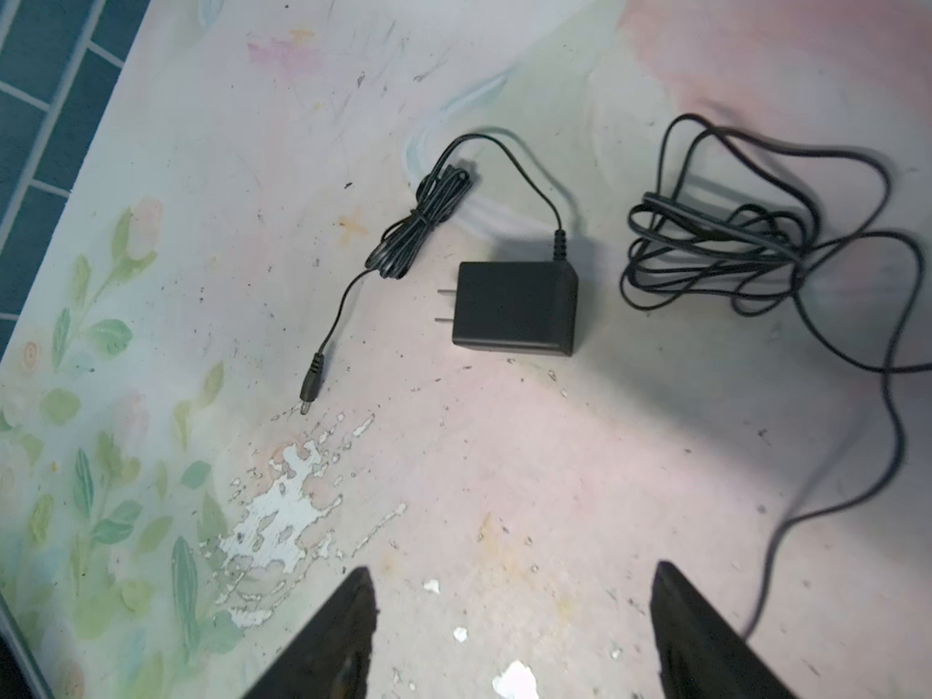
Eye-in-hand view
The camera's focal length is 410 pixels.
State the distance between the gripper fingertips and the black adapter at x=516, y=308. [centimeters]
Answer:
~10.1 cm
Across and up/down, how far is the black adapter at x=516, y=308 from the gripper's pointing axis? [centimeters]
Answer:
0.6 cm right, 2.6 cm up
